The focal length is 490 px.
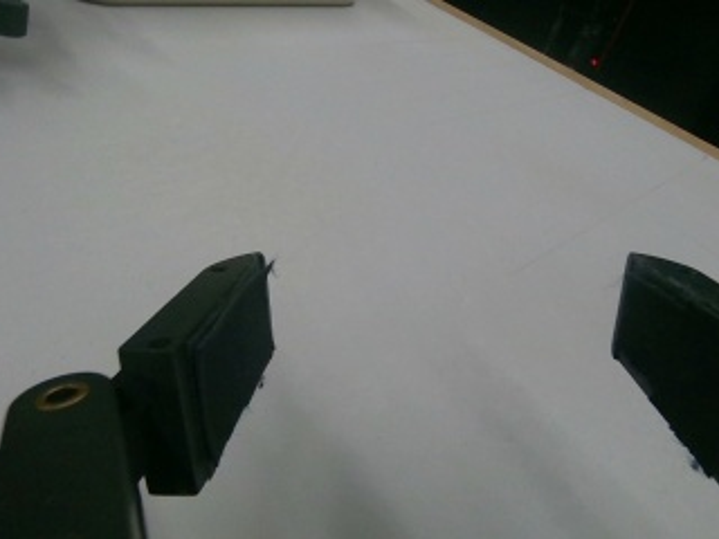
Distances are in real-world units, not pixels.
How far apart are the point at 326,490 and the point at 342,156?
0.177 meters

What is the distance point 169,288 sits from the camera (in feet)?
0.580

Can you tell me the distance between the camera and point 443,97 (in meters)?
0.348

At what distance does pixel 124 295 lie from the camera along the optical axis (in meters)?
0.171

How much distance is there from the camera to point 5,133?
0.737 feet

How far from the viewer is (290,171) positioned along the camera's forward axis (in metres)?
0.243

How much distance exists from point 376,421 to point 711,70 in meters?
1.665

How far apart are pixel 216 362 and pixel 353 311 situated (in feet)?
0.362

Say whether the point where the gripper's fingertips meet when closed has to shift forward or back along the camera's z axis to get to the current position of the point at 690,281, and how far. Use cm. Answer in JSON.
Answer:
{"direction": "back", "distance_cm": 2.9}

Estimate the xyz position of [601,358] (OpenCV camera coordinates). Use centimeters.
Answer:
(9.7, 3.6, 18.7)

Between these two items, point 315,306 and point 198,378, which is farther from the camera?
point 315,306

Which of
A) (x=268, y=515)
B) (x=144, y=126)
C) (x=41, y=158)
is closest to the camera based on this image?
(x=268, y=515)

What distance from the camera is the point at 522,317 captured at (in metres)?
0.196

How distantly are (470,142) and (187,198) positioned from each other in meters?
0.175

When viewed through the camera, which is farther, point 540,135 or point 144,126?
point 540,135

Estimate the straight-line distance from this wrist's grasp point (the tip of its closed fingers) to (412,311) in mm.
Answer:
78

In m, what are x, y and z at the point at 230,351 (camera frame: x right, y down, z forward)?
(-0.020, 0.013, 0.080)

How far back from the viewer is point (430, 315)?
188 mm

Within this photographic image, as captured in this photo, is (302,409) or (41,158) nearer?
(302,409)

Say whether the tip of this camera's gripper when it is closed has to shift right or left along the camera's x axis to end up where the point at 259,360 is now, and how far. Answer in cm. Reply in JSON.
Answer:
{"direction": "left", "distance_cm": 3.8}

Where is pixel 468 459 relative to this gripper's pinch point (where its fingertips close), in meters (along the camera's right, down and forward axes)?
(0.014, 0.052, 0.036)

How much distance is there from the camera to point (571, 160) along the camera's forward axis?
0.313 metres

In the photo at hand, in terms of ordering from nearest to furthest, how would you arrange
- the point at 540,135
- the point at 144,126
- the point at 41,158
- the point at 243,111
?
the point at 41,158
the point at 144,126
the point at 243,111
the point at 540,135

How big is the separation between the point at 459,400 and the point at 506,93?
29.9 cm

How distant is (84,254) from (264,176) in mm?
85

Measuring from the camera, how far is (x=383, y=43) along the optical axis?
15.96 inches

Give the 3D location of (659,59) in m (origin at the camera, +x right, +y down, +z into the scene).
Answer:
(0.998, -0.700, 1.530)
